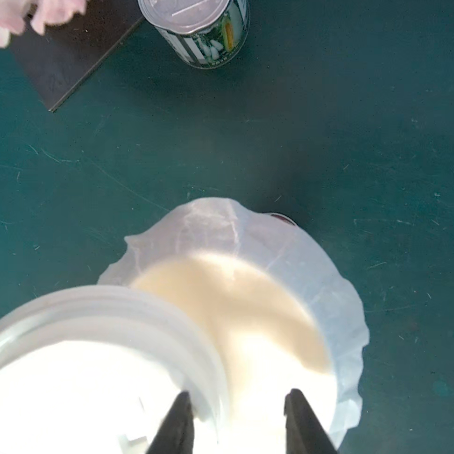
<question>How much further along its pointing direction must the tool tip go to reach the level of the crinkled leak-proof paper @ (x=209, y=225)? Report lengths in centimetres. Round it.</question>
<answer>4</answer>
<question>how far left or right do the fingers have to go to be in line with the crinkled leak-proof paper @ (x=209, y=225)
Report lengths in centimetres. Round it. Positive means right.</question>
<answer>-1</answer>
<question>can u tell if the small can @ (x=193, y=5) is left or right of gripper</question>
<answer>left</answer>
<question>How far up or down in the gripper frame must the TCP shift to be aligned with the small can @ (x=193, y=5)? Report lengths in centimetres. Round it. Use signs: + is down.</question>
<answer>-13</answer>
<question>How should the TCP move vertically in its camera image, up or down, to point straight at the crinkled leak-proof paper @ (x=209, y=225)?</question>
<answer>up</answer>
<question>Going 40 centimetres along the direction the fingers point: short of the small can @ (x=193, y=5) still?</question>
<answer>Nope</answer>
